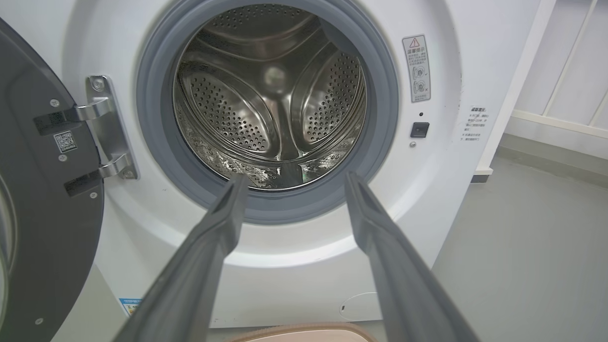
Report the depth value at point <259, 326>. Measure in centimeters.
Approx. 53.6 cm.
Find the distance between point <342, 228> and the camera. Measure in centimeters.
Approx. 42.4 cm.
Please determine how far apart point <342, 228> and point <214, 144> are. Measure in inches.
Approx. 18.6 in.
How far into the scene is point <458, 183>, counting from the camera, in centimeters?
Approx. 37.0 cm.
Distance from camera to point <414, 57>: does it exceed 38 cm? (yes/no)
No.
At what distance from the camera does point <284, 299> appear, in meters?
Approx. 0.486 m.
